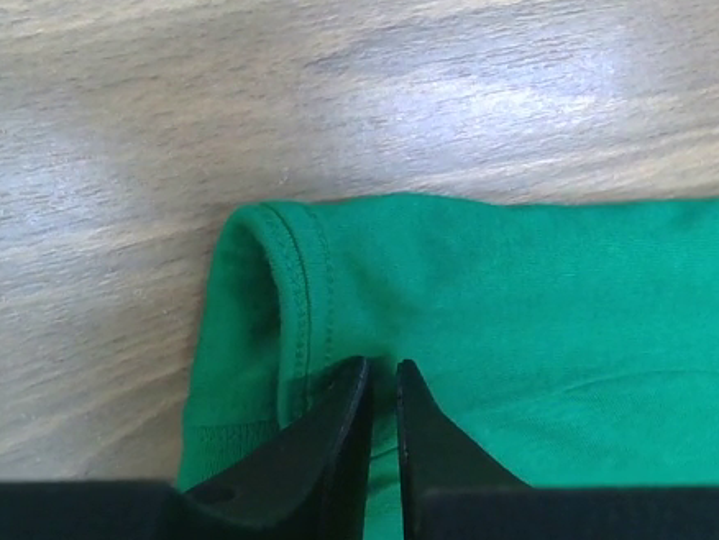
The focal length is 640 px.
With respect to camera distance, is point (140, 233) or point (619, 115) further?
point (619, 115)

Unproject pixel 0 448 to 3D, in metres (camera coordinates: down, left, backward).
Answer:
(0.037, 0.074, -0.137)

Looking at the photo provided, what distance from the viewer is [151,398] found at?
143 millimetres

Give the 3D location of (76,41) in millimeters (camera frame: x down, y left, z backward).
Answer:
(-44, 54, -129)

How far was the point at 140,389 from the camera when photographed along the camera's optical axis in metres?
0.14

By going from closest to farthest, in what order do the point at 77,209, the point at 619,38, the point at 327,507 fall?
1. the point at 327,507
2. the point at 77,209
3. the point at 619,38

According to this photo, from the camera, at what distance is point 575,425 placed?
166 mm

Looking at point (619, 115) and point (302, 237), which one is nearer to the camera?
point (302, 237)

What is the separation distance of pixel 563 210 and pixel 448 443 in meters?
0.09

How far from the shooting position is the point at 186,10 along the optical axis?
0.436ft

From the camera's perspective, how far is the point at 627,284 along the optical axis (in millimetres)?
163

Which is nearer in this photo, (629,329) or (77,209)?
(77,209)

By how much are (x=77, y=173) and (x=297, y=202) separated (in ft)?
0.14

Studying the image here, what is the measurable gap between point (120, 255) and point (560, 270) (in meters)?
0.10

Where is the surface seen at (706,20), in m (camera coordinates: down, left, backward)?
(-0.066, -0.091, -0.164)

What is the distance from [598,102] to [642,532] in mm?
147

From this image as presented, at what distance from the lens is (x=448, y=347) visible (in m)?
0.15

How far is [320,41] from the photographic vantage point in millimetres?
140

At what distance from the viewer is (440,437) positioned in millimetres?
94

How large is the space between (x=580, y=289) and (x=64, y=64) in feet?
0.41

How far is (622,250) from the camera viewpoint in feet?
0.53

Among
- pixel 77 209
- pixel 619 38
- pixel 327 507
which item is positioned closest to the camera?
pixel 327 507

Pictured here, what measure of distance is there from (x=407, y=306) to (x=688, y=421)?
0.10m
